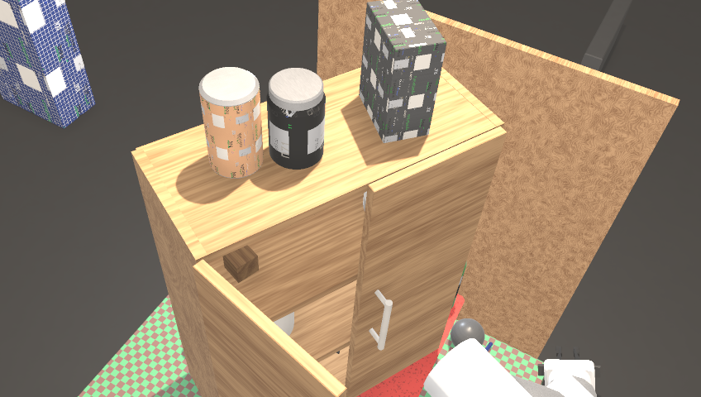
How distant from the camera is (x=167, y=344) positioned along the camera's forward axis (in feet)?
4.297

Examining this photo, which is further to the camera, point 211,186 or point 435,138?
point 435,138

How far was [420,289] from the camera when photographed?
108.5 cm

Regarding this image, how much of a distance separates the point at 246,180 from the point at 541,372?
687 millimetres

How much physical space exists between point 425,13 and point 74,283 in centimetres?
179.8

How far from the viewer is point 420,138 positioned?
87.6 centimetres

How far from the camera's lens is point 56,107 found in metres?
2.596

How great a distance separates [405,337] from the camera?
119.4 cm

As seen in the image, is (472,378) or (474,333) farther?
(474,333)

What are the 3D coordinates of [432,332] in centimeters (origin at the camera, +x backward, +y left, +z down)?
(-125.2, -15.3, 24.9)

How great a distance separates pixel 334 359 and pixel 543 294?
2.314 feet

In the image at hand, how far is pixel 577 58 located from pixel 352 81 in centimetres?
254.6

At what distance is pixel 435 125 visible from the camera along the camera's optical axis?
0.894m

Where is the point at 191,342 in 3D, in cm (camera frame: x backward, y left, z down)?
(-105.8, 25.0, 22.7)

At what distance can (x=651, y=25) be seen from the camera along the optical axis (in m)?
3.420

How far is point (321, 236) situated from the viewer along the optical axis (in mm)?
1002

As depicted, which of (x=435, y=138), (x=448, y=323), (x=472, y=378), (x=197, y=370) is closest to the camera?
(x=435, y=138)
